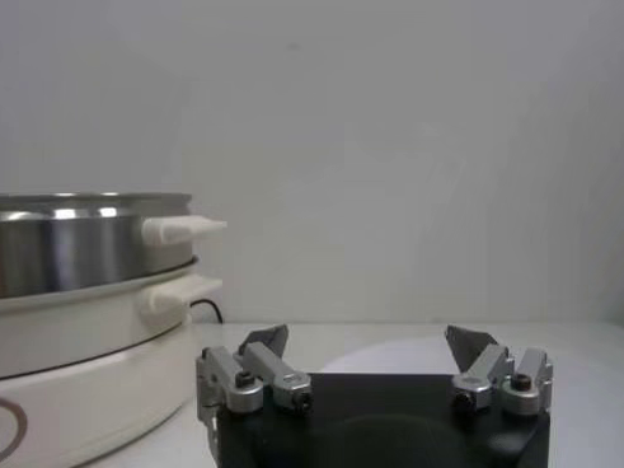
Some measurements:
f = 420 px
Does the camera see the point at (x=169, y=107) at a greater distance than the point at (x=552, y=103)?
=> yes
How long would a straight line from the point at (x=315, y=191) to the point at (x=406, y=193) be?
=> around 0.150 m
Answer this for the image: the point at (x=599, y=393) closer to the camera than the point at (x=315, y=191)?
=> yes
